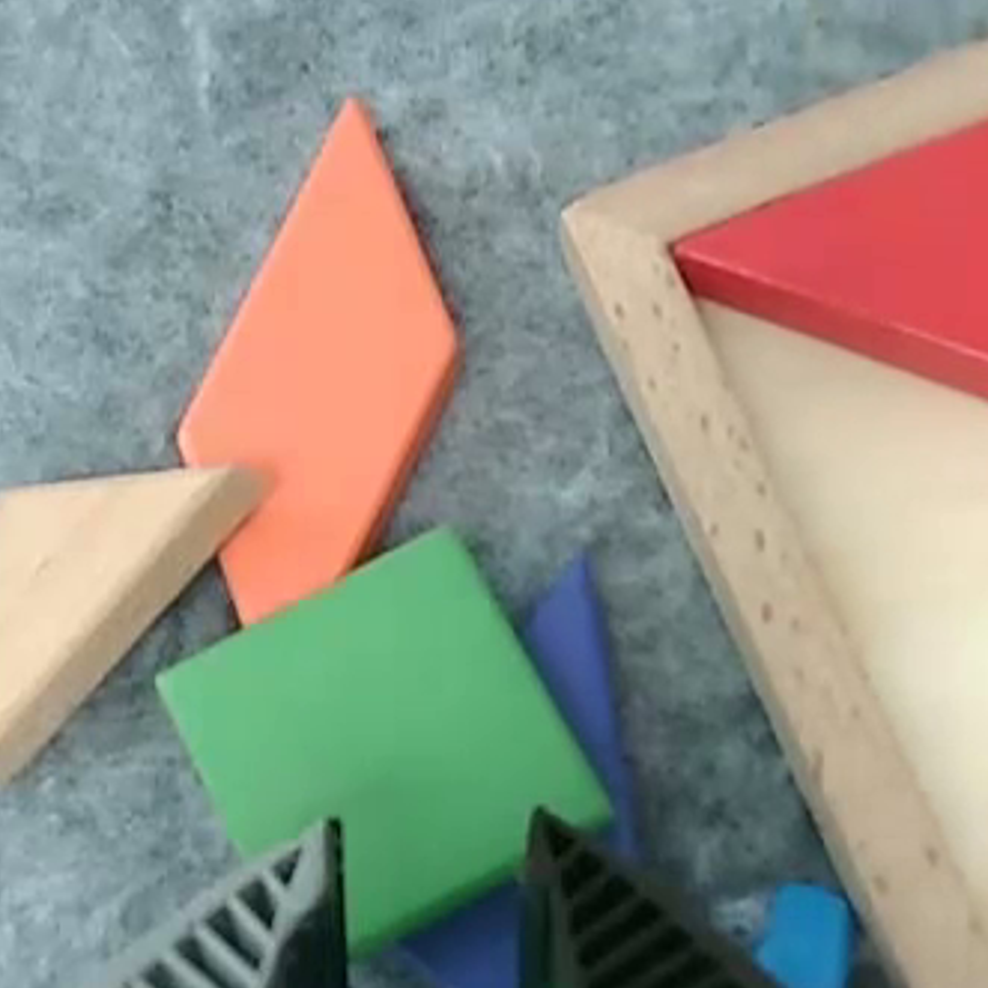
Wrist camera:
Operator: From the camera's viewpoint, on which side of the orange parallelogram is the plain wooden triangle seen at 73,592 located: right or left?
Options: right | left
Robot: left
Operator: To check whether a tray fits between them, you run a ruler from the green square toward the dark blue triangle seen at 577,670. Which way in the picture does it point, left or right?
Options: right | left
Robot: right
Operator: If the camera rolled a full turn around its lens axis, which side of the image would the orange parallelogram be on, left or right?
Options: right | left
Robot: left
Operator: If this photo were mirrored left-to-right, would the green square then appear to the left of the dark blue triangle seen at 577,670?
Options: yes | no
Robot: no
